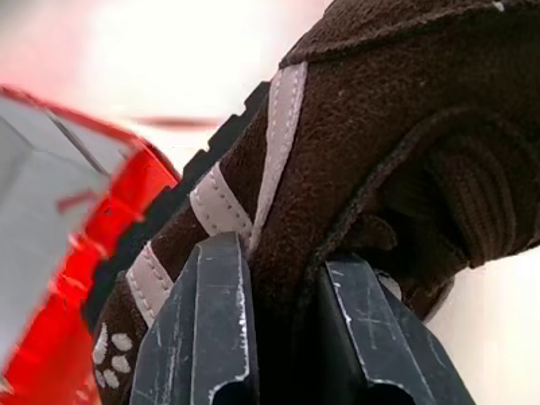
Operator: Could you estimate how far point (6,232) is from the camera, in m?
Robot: 0.282 m
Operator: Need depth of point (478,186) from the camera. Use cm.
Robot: 9.0 cm
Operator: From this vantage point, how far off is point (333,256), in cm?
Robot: 8.6 cm
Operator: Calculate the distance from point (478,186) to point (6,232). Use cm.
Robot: 26.3 cm
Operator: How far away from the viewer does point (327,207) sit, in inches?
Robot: 3.3 in
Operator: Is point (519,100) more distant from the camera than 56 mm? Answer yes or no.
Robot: yes
